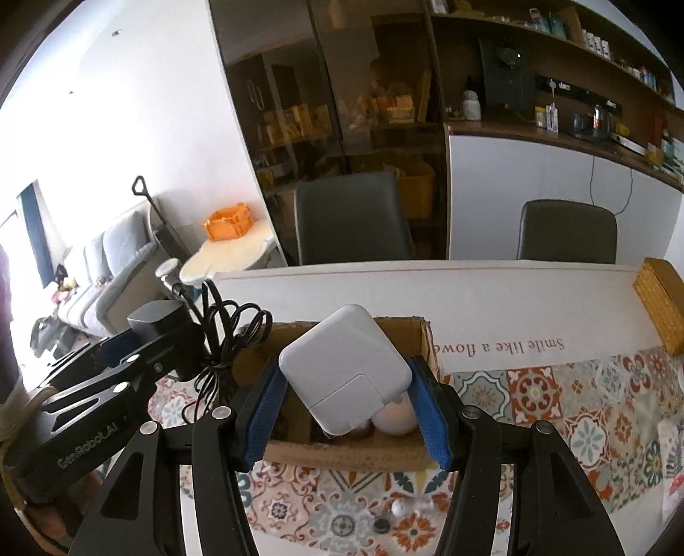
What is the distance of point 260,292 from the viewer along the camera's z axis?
0.629 meters

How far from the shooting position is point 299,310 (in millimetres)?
554

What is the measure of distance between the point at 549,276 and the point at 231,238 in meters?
1.586

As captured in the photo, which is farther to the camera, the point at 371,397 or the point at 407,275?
the point at 407,275

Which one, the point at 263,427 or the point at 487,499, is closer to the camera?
the point at 487,499

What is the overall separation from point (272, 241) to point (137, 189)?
3.733ft

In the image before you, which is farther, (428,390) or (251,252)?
(251,252)

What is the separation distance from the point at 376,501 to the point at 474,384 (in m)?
0.225

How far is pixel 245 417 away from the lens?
72 mm

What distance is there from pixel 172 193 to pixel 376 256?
1695 millimetres

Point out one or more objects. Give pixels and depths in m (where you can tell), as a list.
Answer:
- patterned tablecloth [556, 394]: 0.297 m
- black adapter [156, 321]: 0.126 m
- woven box [661, 304]
- white square power adapter [346, 370]: 0.095 m

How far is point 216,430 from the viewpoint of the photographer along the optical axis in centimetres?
6.3

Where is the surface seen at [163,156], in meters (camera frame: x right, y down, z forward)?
(-1.330, -1.003, 1.378)

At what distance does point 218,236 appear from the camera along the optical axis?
149.8 cm

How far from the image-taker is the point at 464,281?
1.725 ft

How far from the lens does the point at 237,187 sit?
149.8cm

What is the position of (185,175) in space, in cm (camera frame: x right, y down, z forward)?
(-113.0, -84.3, 147.1)

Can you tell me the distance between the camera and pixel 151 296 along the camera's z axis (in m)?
1.663
